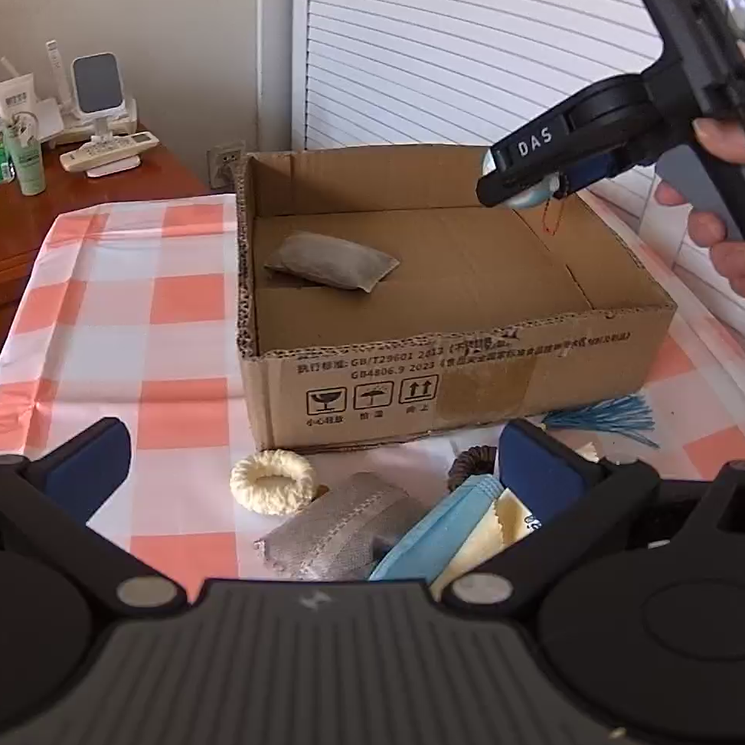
**Question:** If a person has spotted the blue tassel at 605,414, is looking leftward in the picture the right advice for finding the grey pouch at 331,260?
**Answer:** yes

**Question:** After a pan to centre the blue tassel at 605,414 that goes twice as far as needed, on which side of centre does the blue tassel at 605,414 end up, left or right?
**Answer:** left

**Question:** If I'm facing the camera, should I look to my left or right of the blue face mask at 436,529 to find the cream scrunchie at 273,481?
**Answer:** right

**Question:** Does nudging the blue face mask at 436,529 on its left side, as the camera sees it, move it closer or farther, relative to the cream scrunchie at 273,481?
**Answer:** farther

